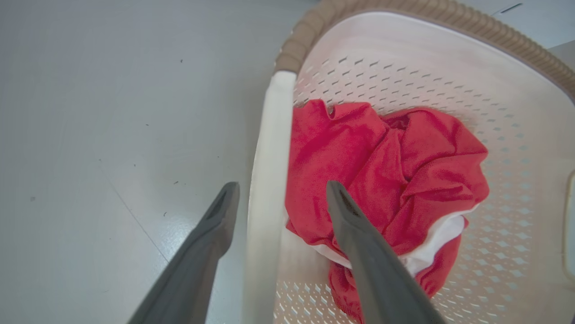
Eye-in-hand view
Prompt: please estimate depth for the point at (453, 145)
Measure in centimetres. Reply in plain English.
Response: The camera is separated from the point at (453, 145) by 20.3 centimetres.

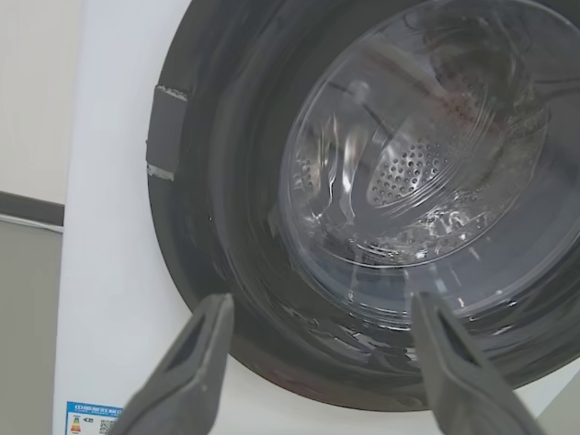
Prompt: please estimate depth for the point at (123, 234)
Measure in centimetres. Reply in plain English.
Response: The camera is separated from the point at (123, 234) by 39.4 centimetres.

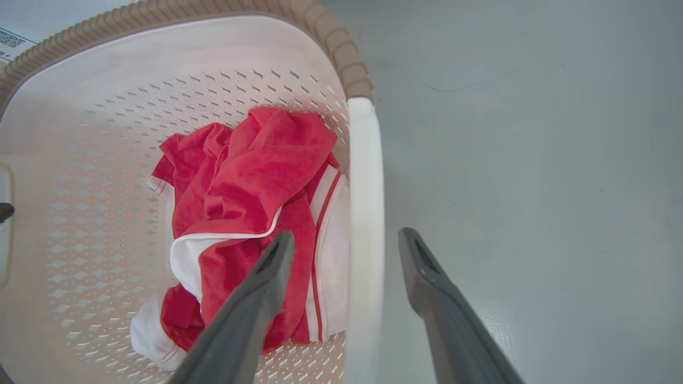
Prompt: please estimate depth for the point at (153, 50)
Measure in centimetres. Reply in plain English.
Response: The camera is separated from the point at (153, 50) by 15.5 centimetres.

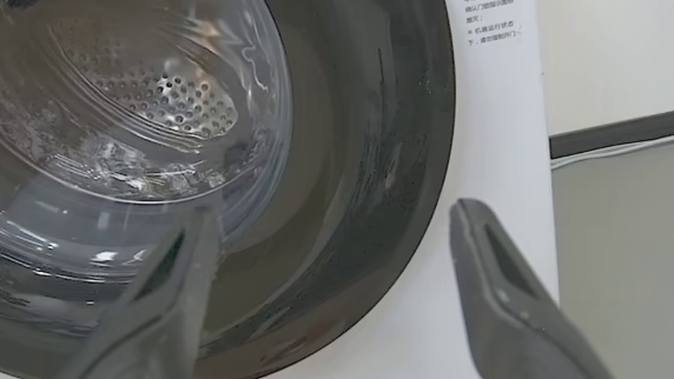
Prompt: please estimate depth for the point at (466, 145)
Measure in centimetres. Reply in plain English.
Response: The camera is separated from the point at (466, 145) by 35.9 centimetres.

